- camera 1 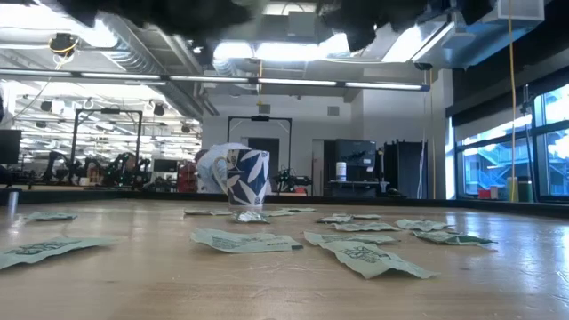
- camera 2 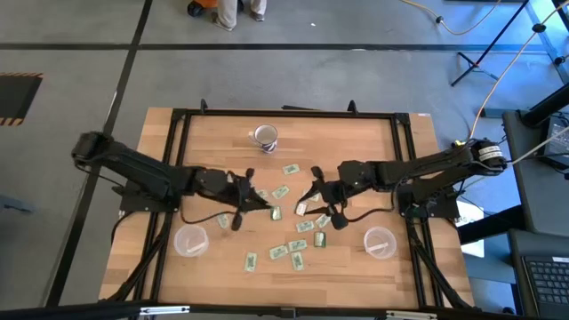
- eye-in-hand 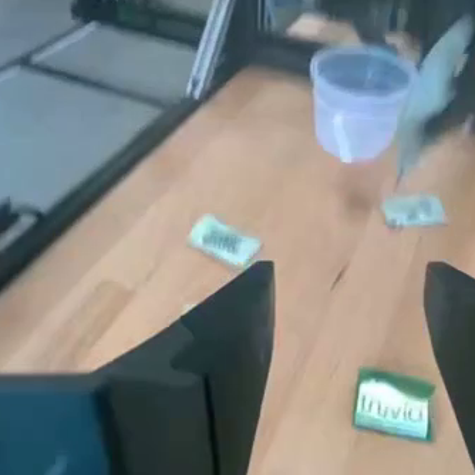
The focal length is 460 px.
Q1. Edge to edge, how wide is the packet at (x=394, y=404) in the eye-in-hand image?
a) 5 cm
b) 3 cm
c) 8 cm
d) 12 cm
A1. a

